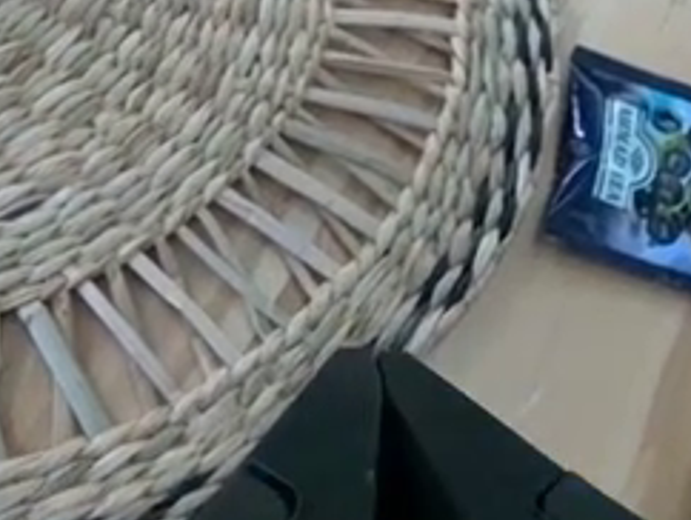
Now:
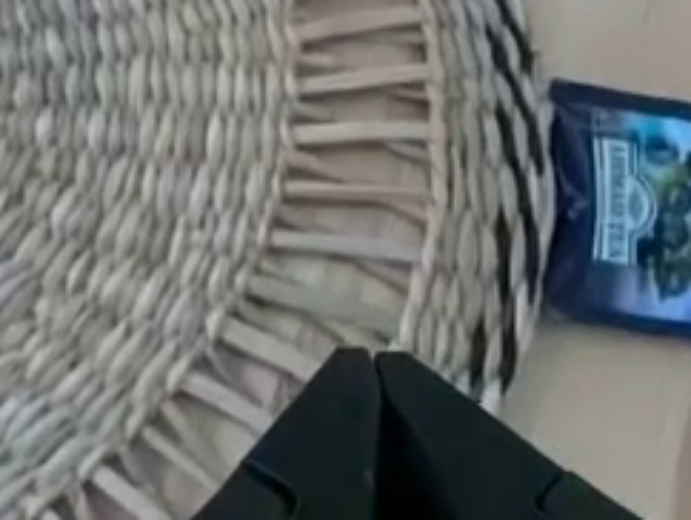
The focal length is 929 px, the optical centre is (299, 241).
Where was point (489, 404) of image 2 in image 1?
[491, 281]
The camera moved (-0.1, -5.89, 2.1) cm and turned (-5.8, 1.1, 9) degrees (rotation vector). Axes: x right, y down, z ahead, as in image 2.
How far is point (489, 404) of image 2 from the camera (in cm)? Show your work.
Match in image 1: (491, 281)
Lens distortion: small
With the camera's turn undone = (491, 281) rotated by (5.8, -1.1, -9) degrees = (469, 158)
Disparity in y = 158 - 404 = -246 px
Pixels from centre = 158 - 241 = -83 px
Depth = (focal length · move down - pixels from centre · move ahead) / disparity = (929 · (-5.89) - (-83) · 2.1) / (-246) = (-5471.81 - (-174.3)) / (-246) = -5297.51 / (-246) = 21.5 cm
